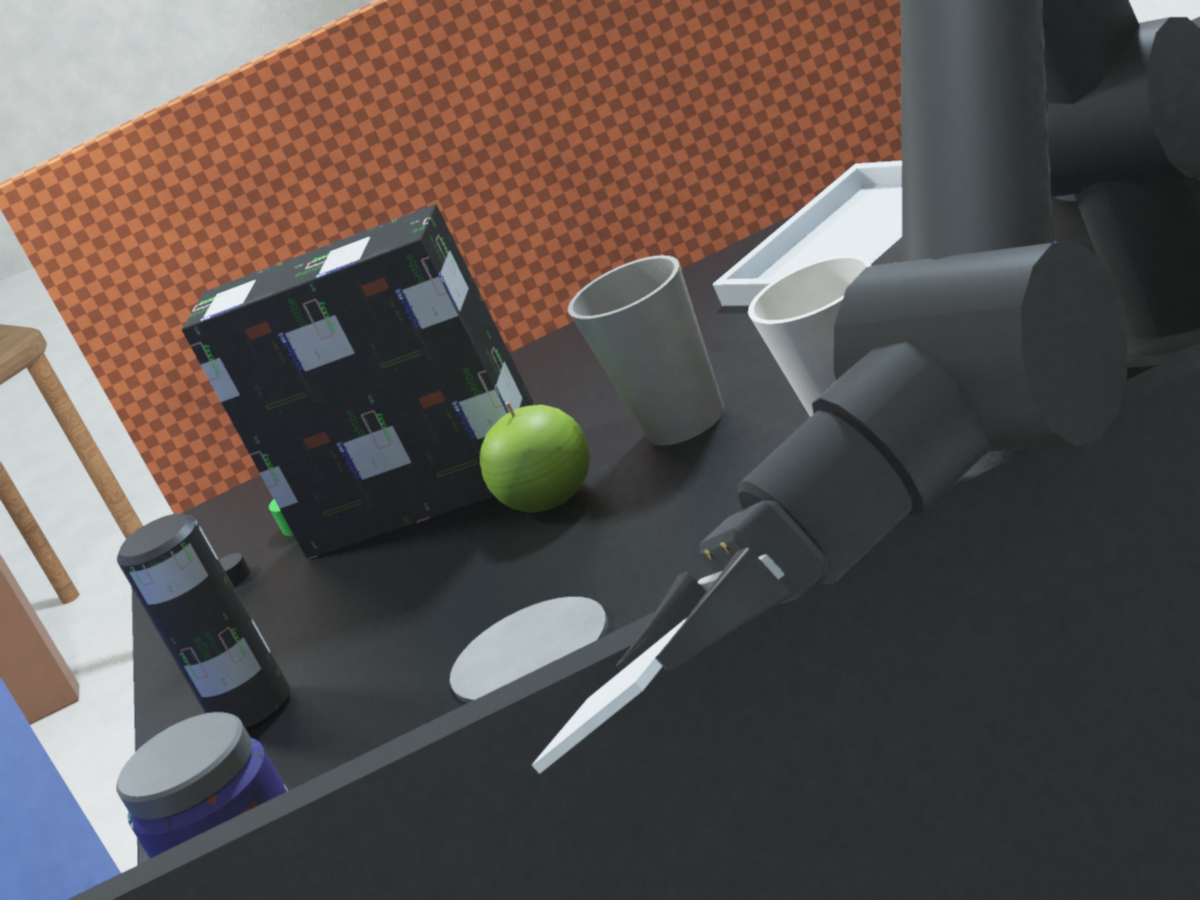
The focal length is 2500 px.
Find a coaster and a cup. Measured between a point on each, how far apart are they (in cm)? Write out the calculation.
Coaster: at (526, 644), depth: about 146.5 cm
Cup: at (651, 347), depth: about 159.4 cm
Offset in the image plane: about 19.4 cm
Depth offset = 159.4 - 146.5 = 12.9 cm
Total distance = sqrt(offset in the image plane^2 + depth offset^2) = sqrt(19.4^2 + 12.9^2) = 23.3 cm
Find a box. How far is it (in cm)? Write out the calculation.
Position in the image: (361, 379)
Edges: (302, 254), (431, 517)
Apparent size = sqrt((431 - 302)^2 + (517 - 254)^2) = 293 px
Actual size: about 19.7 cm
Depth = focal length * actual size / apparent size = 2500 * 19.7 / 293 = 168.1 cm
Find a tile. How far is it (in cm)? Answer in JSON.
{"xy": [605, 703], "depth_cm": 101.6}
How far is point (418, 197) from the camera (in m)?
2.163
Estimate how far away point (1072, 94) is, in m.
1.331
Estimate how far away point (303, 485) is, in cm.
169.2
